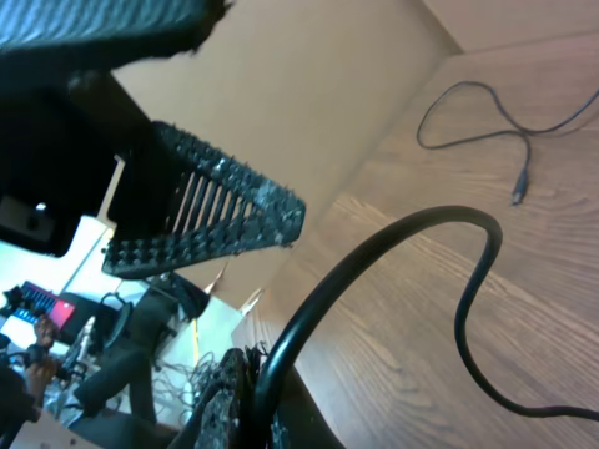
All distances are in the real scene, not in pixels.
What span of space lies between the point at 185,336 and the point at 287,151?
3.012 m

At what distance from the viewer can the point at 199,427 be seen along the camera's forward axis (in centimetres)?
5.9

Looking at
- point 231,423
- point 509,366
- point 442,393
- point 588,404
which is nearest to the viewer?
point 231,423

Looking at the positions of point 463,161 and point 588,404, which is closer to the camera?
point 588,404

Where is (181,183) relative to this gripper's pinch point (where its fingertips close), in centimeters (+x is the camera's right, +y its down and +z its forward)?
(-3.8, -5.0, 6.0)

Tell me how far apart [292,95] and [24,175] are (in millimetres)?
771

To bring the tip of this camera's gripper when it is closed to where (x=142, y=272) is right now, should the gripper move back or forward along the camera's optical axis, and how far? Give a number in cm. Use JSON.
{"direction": "forward", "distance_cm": 5.2}

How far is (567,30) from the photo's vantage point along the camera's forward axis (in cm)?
64.5

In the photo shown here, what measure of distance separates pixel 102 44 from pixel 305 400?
61 mm

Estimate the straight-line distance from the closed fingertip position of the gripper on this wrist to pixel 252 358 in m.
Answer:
0.011

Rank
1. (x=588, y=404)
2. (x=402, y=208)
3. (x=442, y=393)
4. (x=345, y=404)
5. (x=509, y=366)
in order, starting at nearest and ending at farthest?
1. (x=588, y=404)
2. (x=509, y=366)
3. (x=442, y=393)
4. (x=345, y=404)
5. (x=402, y=208)

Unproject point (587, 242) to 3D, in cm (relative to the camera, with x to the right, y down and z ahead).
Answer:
(29.4, 1.9, 43.8)

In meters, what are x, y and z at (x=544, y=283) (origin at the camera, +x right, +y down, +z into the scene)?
(0.258, 0.063, 0.447)

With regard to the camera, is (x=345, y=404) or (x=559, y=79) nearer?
(x=345, y=404)

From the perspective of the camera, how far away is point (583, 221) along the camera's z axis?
17.92 inches

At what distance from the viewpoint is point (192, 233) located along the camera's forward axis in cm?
14.6

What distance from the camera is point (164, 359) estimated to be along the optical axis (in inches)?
139.82

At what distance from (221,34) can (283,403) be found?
81.9 centimetres

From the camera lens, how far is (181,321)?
3.786 meters

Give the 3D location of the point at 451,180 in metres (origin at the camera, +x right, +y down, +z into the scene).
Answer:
(0.240, -0.071, 0.665)

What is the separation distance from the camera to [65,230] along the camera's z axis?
14.3 centimetres

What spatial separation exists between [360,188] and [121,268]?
0.765 m

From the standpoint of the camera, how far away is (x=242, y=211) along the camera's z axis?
146 millimetres

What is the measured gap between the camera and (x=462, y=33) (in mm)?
826

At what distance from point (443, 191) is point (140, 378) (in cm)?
182.1

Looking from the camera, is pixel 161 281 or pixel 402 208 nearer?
pixel 402 208

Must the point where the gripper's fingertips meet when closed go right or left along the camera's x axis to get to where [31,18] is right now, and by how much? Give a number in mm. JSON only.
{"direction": "left", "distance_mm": 25}
